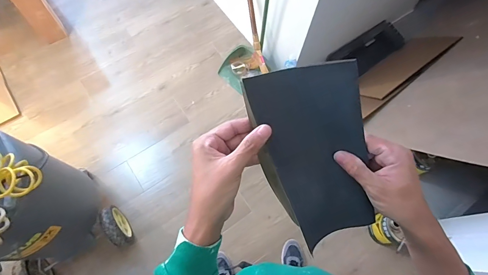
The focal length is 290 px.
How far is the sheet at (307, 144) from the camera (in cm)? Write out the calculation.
Edge pixels: (274, 71), (311, 254)
True size ≈ 23.2 cm
Apparent size = sqrt((311 - 274)^2 + (254 - 71)^2) = 187 px
Depth = focal length * true size / apparent size = 290 * 23.2 / 187 = 36.0 cm
